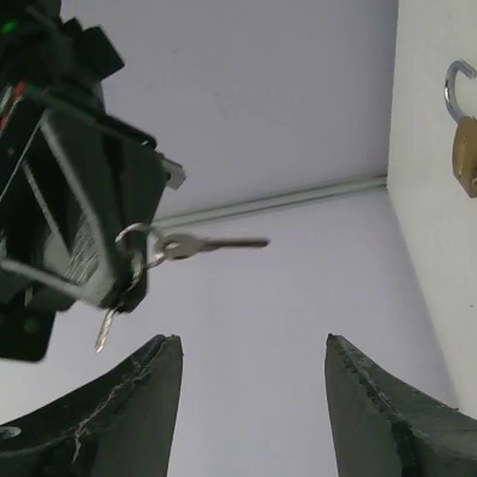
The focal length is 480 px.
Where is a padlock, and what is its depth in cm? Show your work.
Location: (472, 145)
Edges: (467, 194), (475, 119)
Span in pixels = sqrt((475 - 467)**2 + (194 - 119)**2) = 75 px
Physical span ~ 7.3 cm
Depth = focal length * physical span / span in pixels = 480 * 7.3 / 75 = 46.7 cm
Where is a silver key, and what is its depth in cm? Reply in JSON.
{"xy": [176, 246], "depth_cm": 14.7}
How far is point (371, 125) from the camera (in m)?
0.875
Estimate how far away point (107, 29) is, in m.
0.693
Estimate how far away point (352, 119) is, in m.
0.862
